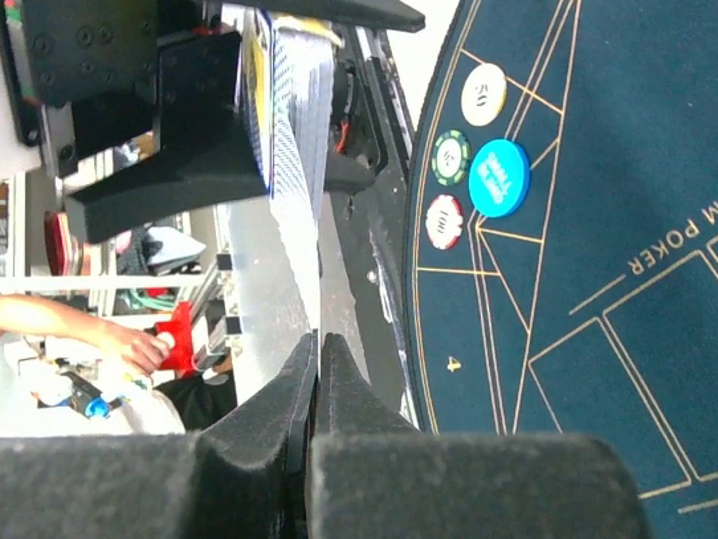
Along the camera's viewing axis, the spot at pixel (371, 241) is 49 centimeters out.
Between the spot at pixel (390, 93) and the spot at pixel (280, 154), the one that lies farther from the camera is the spot at pixel (390, 93).
The depth of the spot at pixel (35, 239) is 197 centimeters.
The depth of the spot at pixel (550, 409) minus the depth of the spot at pixel (117, 527) comes out to 28 centimeters.
The real-world distance between the spot at pixel (390, 93) and the spot at pixel (280, 154) is approximately 32 centimeters.
The distance from the camera to the spot at pixel (13, 62) is 16 centimeters.
